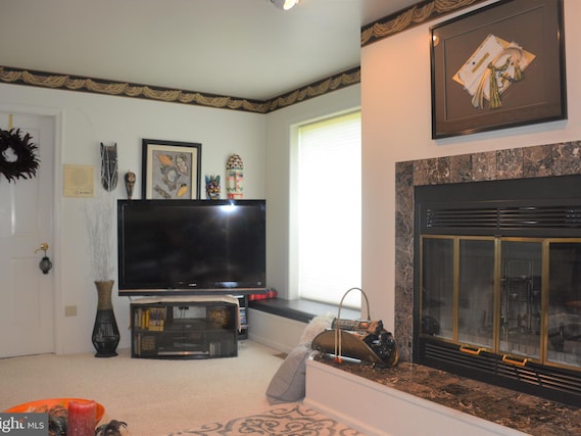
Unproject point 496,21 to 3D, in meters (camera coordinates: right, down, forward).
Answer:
(1.03, -0.98, 2.67)

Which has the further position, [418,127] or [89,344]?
[89,344]

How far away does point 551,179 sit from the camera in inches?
97.6

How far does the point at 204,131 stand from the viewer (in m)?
5.40

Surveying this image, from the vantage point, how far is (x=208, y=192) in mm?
5343

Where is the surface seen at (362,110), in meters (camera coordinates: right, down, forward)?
(0.48, -0.70, 3.53)

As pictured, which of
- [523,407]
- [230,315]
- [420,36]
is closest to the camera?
[523,407]

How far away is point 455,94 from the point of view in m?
2.89

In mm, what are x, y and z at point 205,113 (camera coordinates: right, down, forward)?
(-843, -1038, 5402)

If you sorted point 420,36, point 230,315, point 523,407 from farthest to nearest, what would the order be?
1. point 230,315
2. point 420,36
3. point 523,407

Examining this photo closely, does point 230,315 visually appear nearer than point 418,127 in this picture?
No

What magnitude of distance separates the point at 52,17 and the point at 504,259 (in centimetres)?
302

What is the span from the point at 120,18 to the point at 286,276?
2.85 meters

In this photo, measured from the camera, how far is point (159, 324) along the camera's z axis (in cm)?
463

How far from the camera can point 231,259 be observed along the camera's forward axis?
4.60m

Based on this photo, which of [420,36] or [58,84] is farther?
[58,84]

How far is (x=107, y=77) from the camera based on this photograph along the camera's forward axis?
4.82 metres

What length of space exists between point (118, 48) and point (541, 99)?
9.66 feet

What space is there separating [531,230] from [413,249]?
74cm

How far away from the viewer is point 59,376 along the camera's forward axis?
4.08 m

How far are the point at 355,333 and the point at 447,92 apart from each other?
1.46 meters

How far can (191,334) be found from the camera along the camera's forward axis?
15.3 ft

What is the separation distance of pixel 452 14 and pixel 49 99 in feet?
11.4
